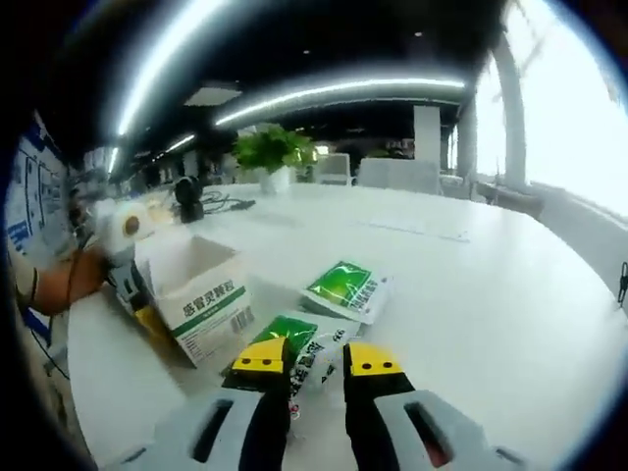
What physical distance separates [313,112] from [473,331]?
4977mm

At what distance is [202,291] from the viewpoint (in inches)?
4.85

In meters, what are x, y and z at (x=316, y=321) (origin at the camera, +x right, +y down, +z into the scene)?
(-0.006, 0.060, 0.148)

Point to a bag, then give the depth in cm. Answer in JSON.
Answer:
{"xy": [298, 342], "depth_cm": 12.8}

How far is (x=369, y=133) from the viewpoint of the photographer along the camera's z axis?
396.4 centimetres

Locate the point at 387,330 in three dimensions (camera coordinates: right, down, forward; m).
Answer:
(0.057, 0.081, 0.171)

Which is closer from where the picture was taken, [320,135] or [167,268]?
[167,268]

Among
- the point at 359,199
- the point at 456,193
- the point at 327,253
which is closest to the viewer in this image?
the point at 327,253

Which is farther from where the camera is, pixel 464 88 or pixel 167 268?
pixel 464 88

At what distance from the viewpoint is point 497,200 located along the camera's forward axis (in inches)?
47.21

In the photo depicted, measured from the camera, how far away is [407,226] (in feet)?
1.459

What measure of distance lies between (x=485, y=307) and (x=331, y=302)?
180 millimetres

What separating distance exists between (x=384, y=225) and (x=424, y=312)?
28.5 centimetres

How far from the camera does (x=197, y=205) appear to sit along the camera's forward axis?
53.5 centimetres

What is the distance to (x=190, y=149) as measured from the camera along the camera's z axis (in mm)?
4129

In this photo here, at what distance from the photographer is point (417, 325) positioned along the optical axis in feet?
0.566

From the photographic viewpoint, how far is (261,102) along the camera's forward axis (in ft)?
11.243

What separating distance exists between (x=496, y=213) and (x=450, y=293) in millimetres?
654
